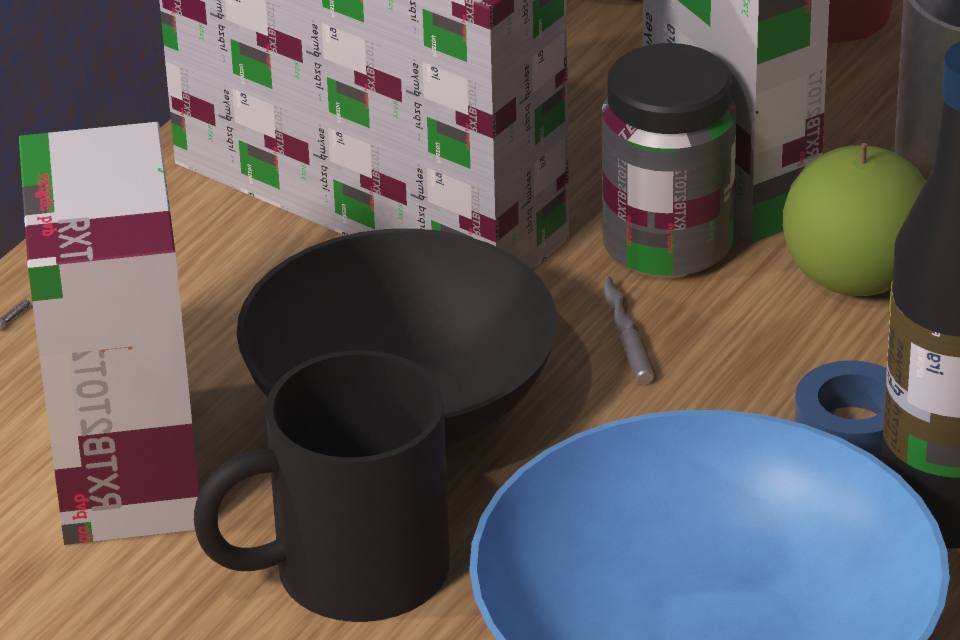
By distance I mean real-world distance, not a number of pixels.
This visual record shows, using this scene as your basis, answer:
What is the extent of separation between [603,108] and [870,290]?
0.150 m

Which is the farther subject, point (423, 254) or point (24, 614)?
point (423, 254)

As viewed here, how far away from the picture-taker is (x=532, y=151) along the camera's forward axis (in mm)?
1592

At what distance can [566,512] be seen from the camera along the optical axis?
1458 mm

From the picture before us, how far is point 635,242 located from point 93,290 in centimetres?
31.3

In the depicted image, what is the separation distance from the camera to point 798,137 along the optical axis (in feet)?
5.327

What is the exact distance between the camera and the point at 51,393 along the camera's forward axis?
56.41 inches

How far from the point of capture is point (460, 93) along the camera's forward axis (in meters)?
1.556

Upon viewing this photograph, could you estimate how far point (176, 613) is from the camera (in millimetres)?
1448

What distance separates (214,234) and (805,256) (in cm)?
29.0

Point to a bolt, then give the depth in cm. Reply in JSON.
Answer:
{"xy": [13, 313], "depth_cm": 161.0}

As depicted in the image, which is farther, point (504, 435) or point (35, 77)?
point (35, 77)

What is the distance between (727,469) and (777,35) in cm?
22.4

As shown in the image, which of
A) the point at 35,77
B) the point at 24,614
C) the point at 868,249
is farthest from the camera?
the point at 35,77

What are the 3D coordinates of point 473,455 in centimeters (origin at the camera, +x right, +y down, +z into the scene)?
(-0.3, 6.0, 152.6)

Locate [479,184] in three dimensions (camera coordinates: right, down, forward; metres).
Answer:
(0.000, -0.063, 1.580)

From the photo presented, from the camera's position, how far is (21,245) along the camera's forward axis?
1.660 m

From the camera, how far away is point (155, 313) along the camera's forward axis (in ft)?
4.644
